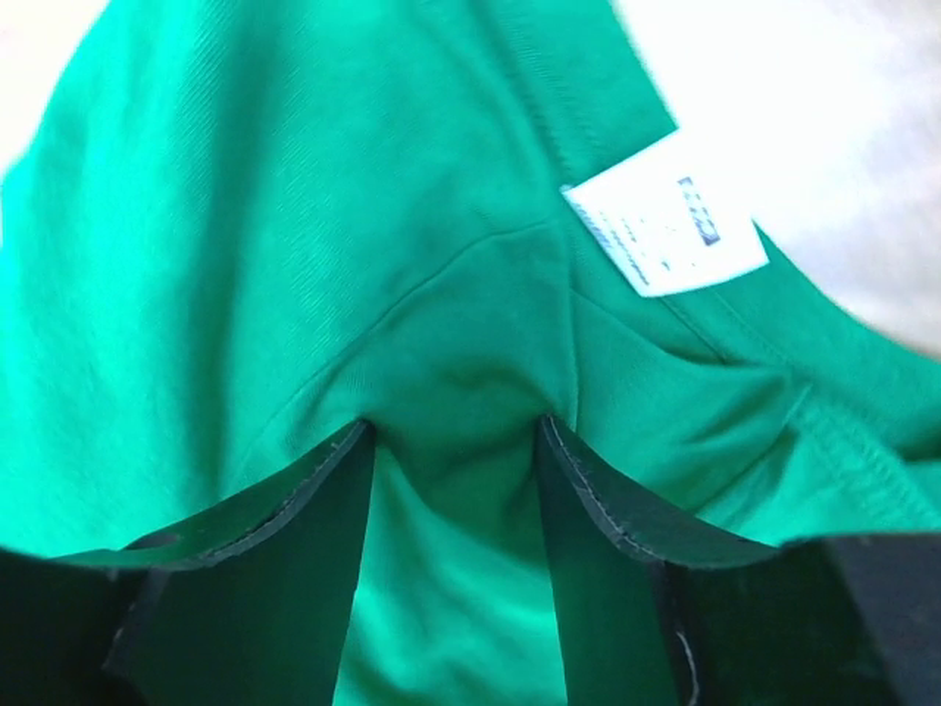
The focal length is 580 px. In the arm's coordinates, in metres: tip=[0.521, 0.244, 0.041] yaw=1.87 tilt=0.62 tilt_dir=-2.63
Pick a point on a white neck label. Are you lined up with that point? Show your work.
White neck label: at (665, 212)
Where the gripper would land if lowered straight down: (453, 432)
Gap right in the image: about 0.049 m
Gap up in the image: about 0.054 m
Image right, in the arm's axes = (cos(yaw), sin(yaw)) = (cos(1.87), sin(1.87)) = (-0.295, 0.956)
Image up, in the arm's axes = (-sin(yaw), cos(yaw)) = (-0.956, -0.295)
Move = gap right * image right + gap up * image up = 0.049 * (-0.295, 0.956) + 0.054 * (-0.956, -0.295) = (-0.066, 0.031) m
Goal = tip + move = (0.521, 0.244) + (-0.066, 0.031) = (0.455, 0.275) m
Distance to move = sqrt((-0.066)^2 + 0.031^2) = 0.073 m
Lined up (within 0.02 m)? 0.073 >= 0.02, so no
